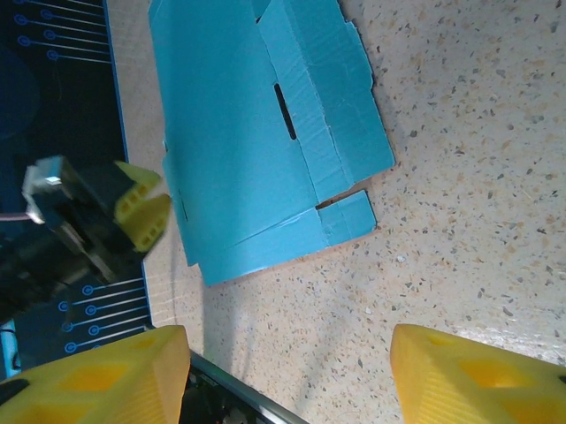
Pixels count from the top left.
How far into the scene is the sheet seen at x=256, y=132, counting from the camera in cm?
25.6 centimetres
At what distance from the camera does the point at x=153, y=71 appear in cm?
45.4 centimetres
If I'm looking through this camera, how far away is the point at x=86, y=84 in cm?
64.8 centimetres
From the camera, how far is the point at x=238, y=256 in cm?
30.7 centimetres
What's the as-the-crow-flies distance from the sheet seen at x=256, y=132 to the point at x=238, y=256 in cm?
11.2 centimetres
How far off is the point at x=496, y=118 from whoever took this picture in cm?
13.4 centimetres
